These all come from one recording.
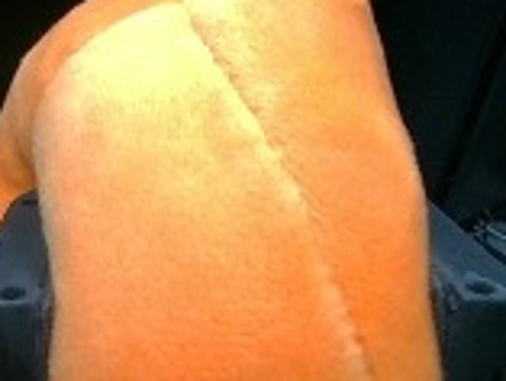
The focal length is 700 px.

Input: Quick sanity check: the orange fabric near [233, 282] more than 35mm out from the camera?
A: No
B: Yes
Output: B: Yes
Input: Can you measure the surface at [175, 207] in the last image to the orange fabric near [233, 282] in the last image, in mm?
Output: 10mm
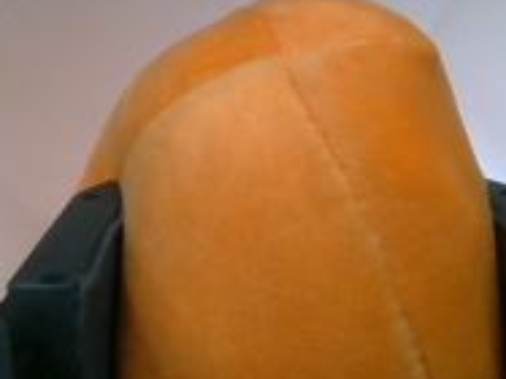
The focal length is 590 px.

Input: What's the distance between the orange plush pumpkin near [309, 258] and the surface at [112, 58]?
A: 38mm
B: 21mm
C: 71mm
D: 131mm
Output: D: 131mm
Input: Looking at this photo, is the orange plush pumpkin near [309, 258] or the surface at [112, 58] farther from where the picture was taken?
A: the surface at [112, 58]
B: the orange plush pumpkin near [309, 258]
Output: A: the surface at [112, 58]
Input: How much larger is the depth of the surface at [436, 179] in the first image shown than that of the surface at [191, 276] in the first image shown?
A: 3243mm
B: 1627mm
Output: B: 1627mm
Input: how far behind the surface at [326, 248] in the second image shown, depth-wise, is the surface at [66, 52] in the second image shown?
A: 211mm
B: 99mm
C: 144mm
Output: B: 99mm
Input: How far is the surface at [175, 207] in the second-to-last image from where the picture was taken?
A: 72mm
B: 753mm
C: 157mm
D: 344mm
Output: A: 72mm
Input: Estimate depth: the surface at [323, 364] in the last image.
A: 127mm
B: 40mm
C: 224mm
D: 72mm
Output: D: 72mm
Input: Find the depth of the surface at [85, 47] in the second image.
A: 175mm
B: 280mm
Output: A: 175mm
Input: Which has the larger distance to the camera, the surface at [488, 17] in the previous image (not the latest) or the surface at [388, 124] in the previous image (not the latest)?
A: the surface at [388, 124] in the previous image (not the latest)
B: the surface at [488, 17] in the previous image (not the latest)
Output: B: the surface at [488, 17] in the previous image (not the latest)
